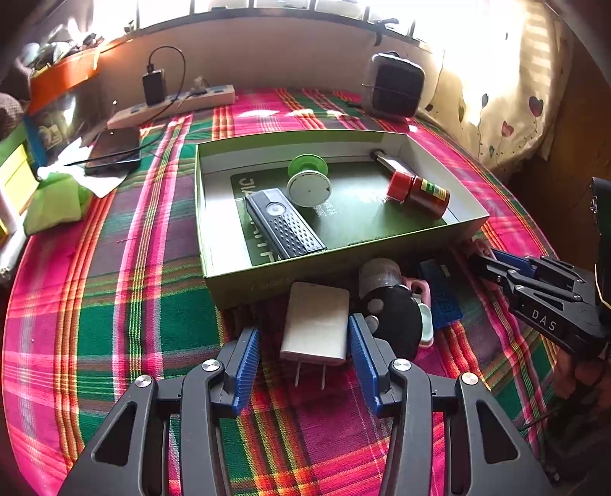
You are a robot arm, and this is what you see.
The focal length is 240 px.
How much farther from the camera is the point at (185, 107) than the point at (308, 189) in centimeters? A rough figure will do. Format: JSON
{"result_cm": 15}
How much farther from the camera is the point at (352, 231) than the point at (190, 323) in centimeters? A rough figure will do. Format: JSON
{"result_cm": 5}
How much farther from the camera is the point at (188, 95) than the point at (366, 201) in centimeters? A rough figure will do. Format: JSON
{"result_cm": 11}
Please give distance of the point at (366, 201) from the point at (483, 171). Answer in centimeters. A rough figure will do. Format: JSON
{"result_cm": 33}
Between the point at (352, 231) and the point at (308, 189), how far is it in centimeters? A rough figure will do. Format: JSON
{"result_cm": 5}
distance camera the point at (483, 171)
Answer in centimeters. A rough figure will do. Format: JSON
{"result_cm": 33}
